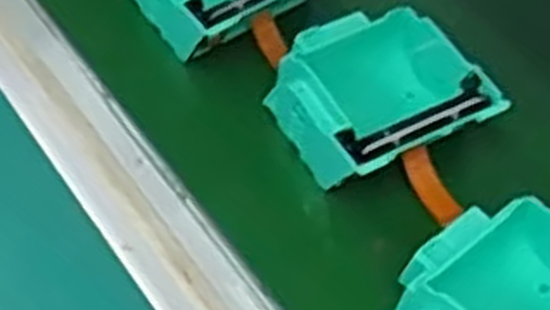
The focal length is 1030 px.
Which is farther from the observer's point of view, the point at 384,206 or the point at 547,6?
the point at 547,6

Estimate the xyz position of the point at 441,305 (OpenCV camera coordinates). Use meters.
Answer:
(0.060, 0.055, 0.385)

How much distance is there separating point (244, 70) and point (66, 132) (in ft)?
0.29

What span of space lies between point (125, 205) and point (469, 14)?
20.8 cm

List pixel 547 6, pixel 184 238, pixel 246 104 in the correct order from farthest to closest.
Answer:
pixel 547 6, pixel 246 104, pixel 184 238

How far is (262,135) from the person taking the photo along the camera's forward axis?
0.47 m

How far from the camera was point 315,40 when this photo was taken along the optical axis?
17.95 inches

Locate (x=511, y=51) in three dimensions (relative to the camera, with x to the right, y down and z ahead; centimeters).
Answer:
(11.3, -5.0, 51.6)

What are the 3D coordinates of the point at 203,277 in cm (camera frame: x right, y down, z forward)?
(-2.9, 4.9, 41.4)

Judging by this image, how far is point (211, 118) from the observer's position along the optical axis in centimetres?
47.2

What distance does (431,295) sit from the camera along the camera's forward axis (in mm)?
385

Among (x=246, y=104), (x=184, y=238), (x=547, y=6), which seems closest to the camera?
(x=184, y=238)

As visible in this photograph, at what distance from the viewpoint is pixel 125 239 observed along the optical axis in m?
0.42

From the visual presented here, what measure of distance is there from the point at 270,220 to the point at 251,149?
1.48 inches

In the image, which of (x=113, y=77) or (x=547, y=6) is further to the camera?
(x=547, y=6)

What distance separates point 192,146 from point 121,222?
0.06 m

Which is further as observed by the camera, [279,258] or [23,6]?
[23,6]

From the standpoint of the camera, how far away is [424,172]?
1.445 feet

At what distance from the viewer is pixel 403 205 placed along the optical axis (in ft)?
1.45

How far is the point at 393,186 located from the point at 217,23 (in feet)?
0.34

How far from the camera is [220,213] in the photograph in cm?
44.2

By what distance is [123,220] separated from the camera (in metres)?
0.43

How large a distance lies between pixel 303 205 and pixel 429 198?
0.05 meters
